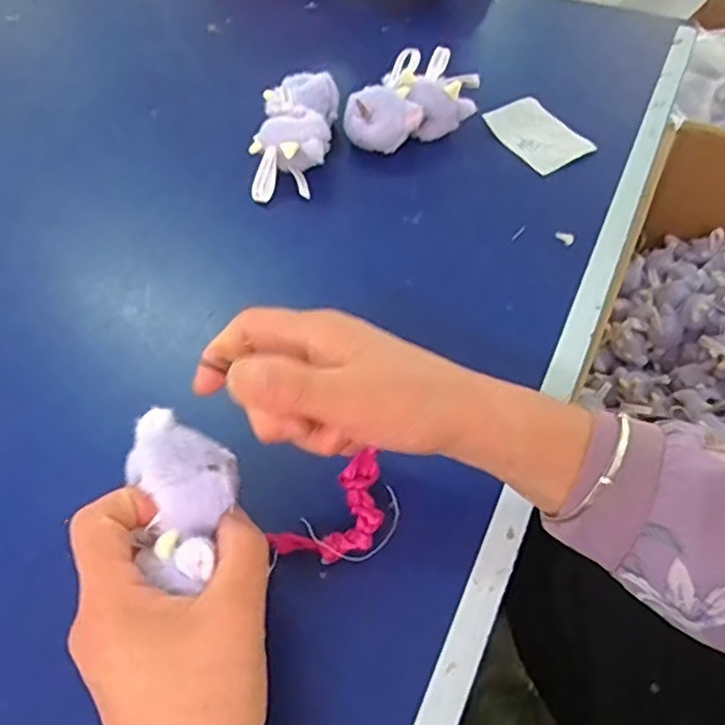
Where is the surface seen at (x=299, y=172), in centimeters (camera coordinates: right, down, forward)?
(-5.1, -15.4, 54.5)

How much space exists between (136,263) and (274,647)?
0.989 feet

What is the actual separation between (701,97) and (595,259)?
34.65 inches

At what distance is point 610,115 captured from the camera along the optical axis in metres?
0.59

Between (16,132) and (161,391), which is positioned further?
(16,132)

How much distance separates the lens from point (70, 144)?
576mm

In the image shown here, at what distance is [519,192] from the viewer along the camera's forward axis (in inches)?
21.14

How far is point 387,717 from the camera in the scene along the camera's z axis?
0.33 m

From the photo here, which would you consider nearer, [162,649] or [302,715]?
[162,649]

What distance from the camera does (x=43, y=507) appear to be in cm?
38.4

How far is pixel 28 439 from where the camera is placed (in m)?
0.41

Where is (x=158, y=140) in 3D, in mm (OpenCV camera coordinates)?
(-177, -193, 582)

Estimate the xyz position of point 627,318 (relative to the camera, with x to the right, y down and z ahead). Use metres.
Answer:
(0.406, -0.068, 1.026)

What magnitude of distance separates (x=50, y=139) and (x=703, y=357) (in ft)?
2.80

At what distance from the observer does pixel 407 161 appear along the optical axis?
569mm

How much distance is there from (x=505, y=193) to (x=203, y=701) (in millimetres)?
423

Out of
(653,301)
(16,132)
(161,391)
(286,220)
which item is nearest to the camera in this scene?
(161,391)

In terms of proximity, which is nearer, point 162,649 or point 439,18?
point 162,649

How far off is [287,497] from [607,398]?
2.360 feet

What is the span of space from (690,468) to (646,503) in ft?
0.09

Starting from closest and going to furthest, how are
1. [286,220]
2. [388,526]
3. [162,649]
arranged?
[162,649], [388,526], [286,220]

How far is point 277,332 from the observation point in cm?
32.3

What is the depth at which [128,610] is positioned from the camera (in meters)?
0.27
